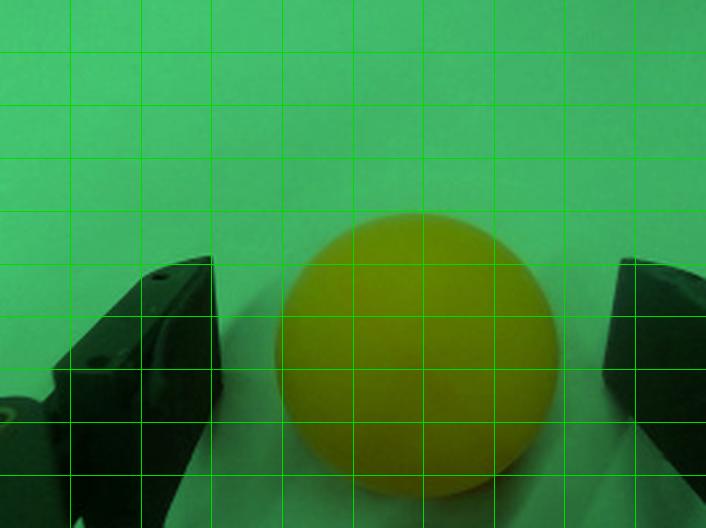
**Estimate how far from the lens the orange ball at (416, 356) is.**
2.7 in

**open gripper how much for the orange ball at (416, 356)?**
1.5 in

